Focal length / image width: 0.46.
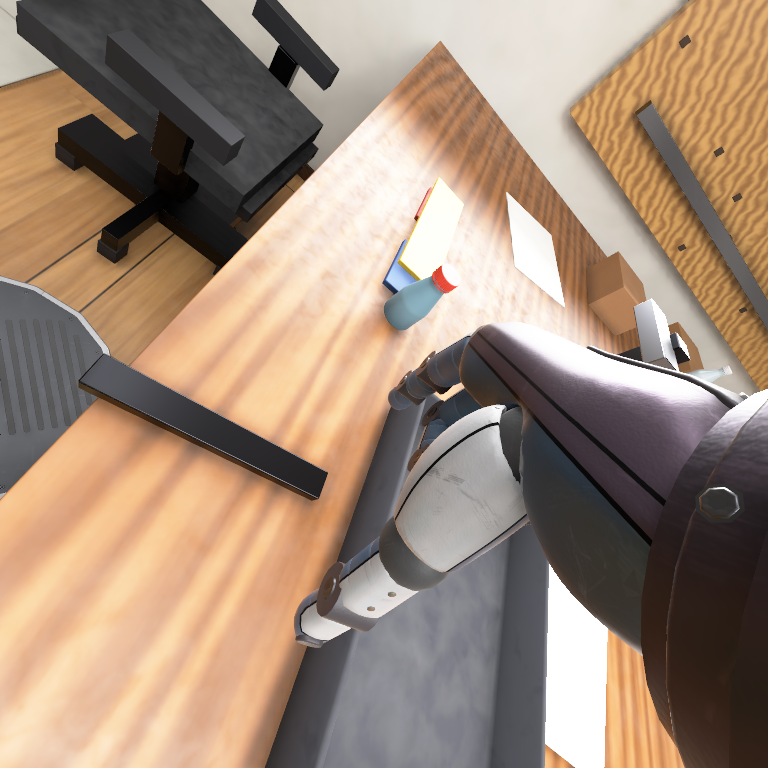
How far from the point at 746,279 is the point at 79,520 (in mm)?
2265

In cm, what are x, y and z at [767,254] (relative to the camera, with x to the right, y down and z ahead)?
(156.3, -52.8, 153.7)

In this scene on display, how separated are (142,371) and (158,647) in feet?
0.82

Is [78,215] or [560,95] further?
[560,95]

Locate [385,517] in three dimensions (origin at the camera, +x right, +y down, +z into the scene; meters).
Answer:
(0.002, 0.146, 0.413)

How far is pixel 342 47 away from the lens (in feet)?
4.89

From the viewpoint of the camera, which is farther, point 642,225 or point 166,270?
point 642,225

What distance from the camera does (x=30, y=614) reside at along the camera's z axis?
0.924 ft

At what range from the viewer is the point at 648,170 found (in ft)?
4.73

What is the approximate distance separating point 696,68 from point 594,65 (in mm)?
306

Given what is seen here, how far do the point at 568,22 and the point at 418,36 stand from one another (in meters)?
0.52

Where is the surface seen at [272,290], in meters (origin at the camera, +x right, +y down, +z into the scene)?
(-0.153, -0.128, 0.518)

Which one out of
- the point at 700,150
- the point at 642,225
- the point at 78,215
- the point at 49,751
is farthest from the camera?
the point at 642,225

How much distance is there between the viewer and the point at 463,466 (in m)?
0.08

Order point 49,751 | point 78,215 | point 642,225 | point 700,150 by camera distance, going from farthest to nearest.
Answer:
point 642,225 → point 700,150 → point 78,215 → point 49,751

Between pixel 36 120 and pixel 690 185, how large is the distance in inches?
90.41

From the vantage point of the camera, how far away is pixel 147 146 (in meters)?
1.32

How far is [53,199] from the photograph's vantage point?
1.19 m

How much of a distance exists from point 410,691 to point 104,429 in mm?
433

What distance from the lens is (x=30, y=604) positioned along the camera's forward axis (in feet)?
0.93

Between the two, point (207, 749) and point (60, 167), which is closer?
point (207, 749)

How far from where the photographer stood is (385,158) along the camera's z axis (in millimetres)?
823

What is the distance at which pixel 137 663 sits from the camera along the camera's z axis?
30.8 cm
